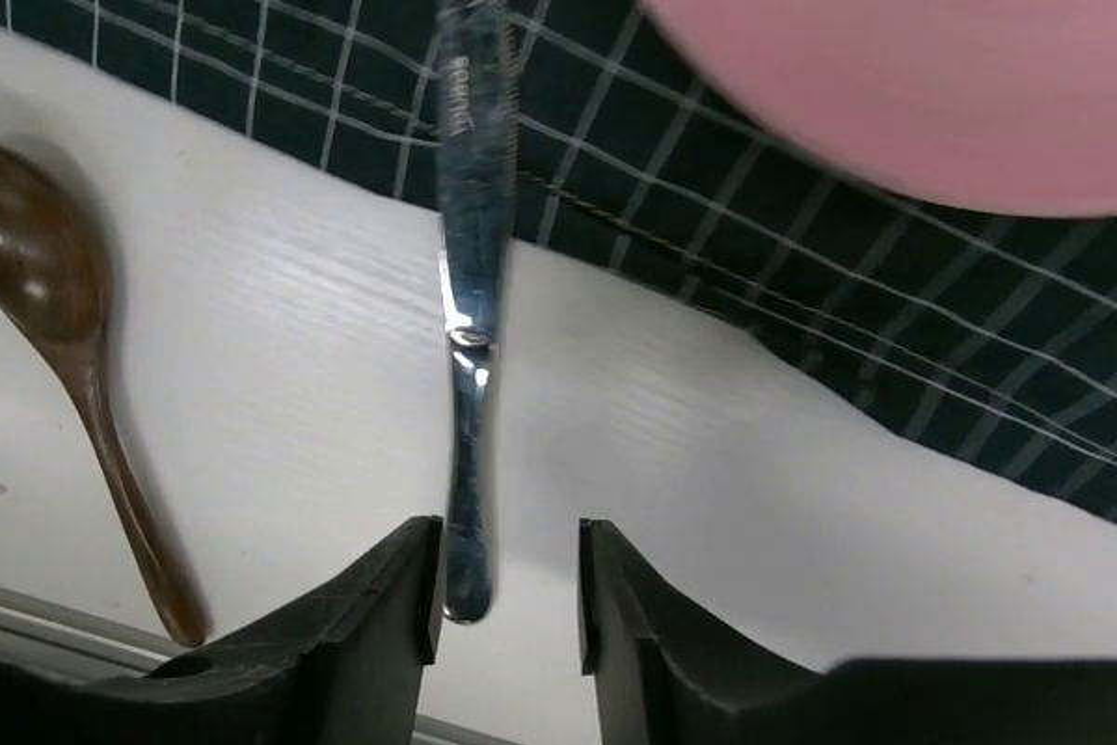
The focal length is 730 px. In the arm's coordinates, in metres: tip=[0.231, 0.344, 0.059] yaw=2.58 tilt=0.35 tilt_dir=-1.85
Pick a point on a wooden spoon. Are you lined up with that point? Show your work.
Wooden spoon: at (19, 231)
Where the gripper would land: (536, 415)
Offset right in the image ≈ -0.115 m
Offset up in the image ≈ 0.051 m
Image right, in the arm's axes = (cos(yaw), sin(yaw)) = (cos(2.58), sin(2.58)) = (-0.846, 0.533)
Image up, in the arm's axes = (-sin(yaw), cos(yaw)) = (-0.533, -0.846)
Move = offset right × image right + offset up × image up = -0.115 × (-0.846, 0.533) + 0.051 × (-0.533, -0.846) = (0.070, -0.104) m
Target = tip + move = (0.231, 0.344) + (0.070, -0.104) = (0.301, 0.240) m
Length of the move = √(0.070² + (-0.104)²) = 0.125 m
Lined up (within 0.02 m)? 0.125 ≥ 0.02, so no
